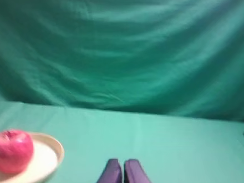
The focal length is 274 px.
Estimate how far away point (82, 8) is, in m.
0.703
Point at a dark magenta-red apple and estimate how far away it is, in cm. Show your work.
Location: (11, 151)
Opposite edges: (11, 130), (11, 174)
Size in the image = 174 − 130 = 44 px
Physical size ≈ 8.1 cm
Distance = focal length × physical size ÷ size in the image = 274 × 8.1 ÷ 44 = 50.4 cm
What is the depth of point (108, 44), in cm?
73.2
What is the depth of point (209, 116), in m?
0.768
